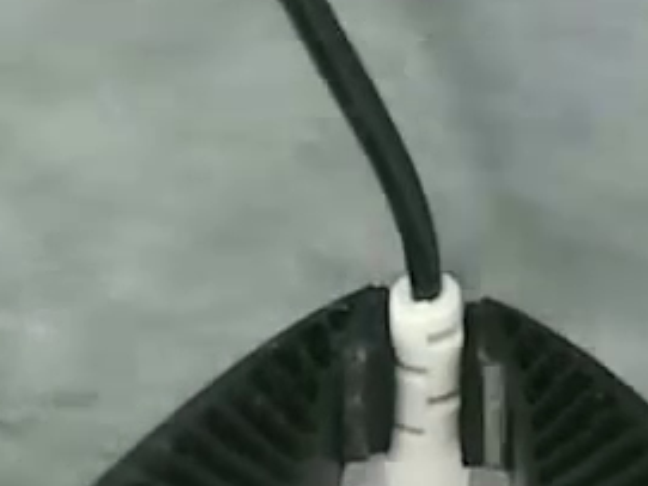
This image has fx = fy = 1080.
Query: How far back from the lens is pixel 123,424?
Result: 14.4 centimetres
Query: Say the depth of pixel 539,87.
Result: 11.2 centimetres
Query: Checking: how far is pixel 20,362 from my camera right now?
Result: 14.1 centimetres
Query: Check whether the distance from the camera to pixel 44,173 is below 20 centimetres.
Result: Yes
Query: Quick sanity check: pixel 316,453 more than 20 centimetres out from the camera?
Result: No
